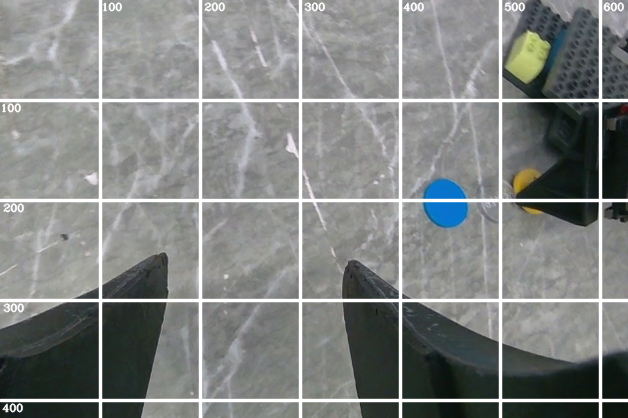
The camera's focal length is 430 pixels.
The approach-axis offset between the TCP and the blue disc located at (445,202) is 8.0 inches.
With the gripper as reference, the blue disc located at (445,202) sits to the right.
